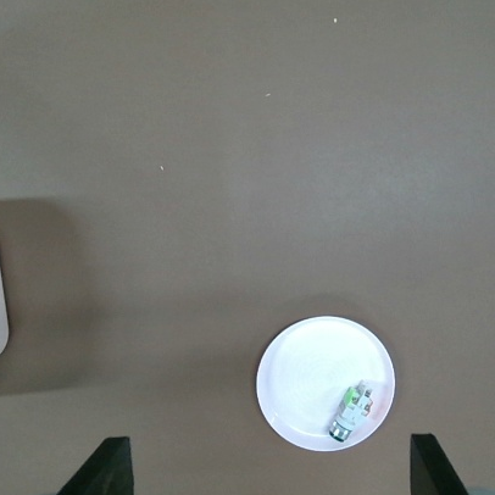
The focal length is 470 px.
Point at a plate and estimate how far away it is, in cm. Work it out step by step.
Pixel: (320, 356)
Endpoints: (256, 383), (394, 383)
Apparent span = 394 − 256 = 138 px
Real span ≈ 18.5 cm
Depth = focal length × real span ÷ apparent span = 470 × 18.5 ÷ 138 = 63.0 cm
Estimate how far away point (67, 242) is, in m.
0.619
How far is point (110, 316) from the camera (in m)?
0.629
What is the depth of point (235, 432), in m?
0.647
